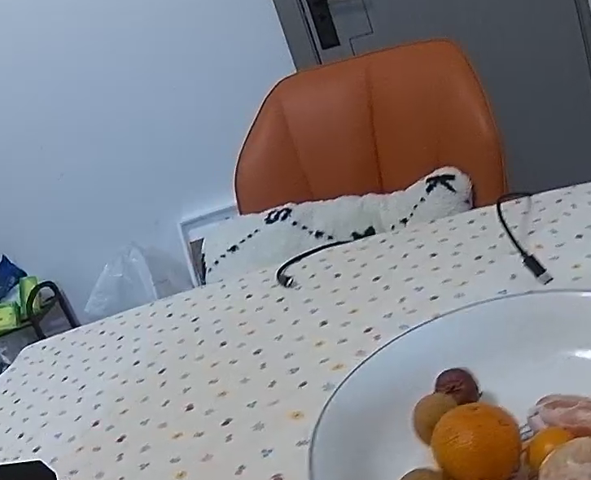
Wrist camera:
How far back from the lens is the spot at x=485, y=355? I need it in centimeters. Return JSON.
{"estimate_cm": 32.8}
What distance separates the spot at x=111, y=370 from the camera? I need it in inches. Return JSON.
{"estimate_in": 21.0}
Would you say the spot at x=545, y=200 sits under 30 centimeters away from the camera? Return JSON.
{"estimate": false}
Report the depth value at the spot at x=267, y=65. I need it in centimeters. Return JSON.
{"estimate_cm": 175.5}
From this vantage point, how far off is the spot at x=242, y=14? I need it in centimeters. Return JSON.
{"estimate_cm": 170.6}
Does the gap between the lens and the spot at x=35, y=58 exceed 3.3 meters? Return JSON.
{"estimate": false}
